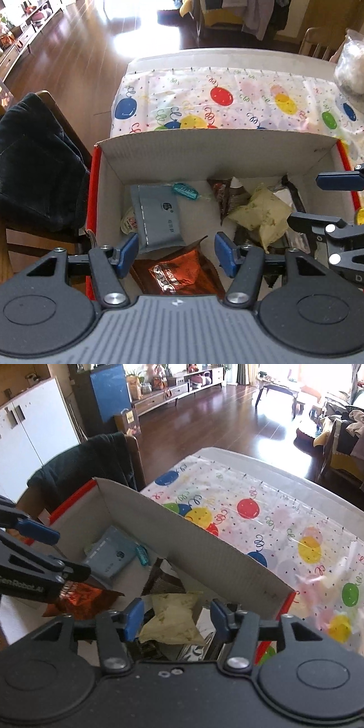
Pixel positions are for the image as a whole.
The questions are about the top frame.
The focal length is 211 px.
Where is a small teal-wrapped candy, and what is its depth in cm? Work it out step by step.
Position in the image: (185, 191)
Edge pixels: (173, 185), (199, 196)
Size in pixels = sqrt((199 - 173)^2 + (196 - 185)^2) = 28 px
Physical size: about 3.6 cm
Distance = focal length * physical size / size in pixels = 211 * 3.6 / 28 = 27.1 cm
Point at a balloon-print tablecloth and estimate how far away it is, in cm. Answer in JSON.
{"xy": [235, 92], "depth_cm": 35.3}
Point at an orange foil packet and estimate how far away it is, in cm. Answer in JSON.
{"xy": [179, 274], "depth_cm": 20.3}
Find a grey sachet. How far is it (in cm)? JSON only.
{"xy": [156, 215], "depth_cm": 25.2}
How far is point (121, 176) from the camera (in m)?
0.261
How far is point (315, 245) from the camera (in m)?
0.231
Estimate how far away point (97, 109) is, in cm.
134.0
